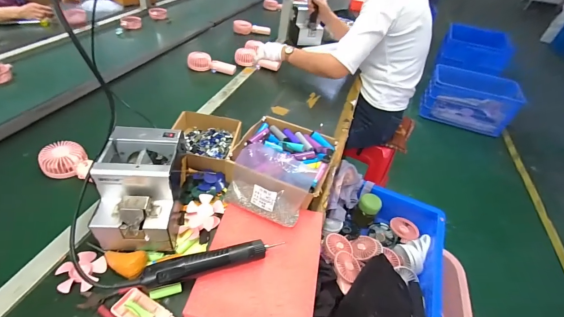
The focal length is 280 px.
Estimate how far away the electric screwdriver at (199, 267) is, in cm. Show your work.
Opposite edges: (114, 287), (284, 242)
Actual span parallel to the image plane ≈ 29.3 cm
Span in pixels = sqrt((284 - 114)^2 + (287 - 242)^2) = 176 px
Depth = focal length * actual span / span in pixels = 280 * 29.3 / 176 = 46.6 cm
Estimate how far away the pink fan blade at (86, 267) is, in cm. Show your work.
Opposite edges: (56, 289), (104, 257)
Actual span parallel to the image plane ≈ 9.8 cm
Span in pixels = sqrt((104 - 56)^2 + (289 - 257)^2) = 58 px
Depth = focal length * actual span / span in pixels = 280 * 9.8 / 58 = 47.3 cm
